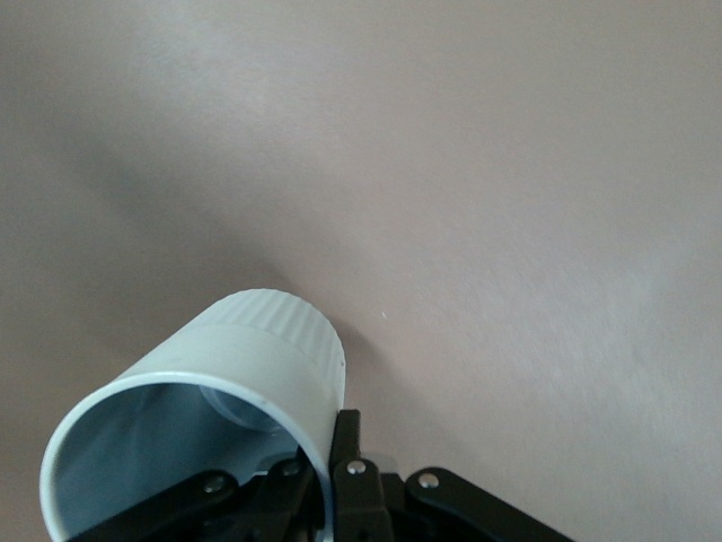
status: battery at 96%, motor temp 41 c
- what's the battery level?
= 96%
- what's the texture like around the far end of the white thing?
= it has a band of raised ridges running around it.
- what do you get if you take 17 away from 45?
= 45 minus 17 is 28.
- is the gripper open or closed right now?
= closed on the white object's wall
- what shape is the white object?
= it's a hollow cylinder with a round opening.
- Work out how far the cup seen at <214, 412> is from the camera's viewpoint. Report lengths in inches. A rough figure will do. Just the number.
= 8
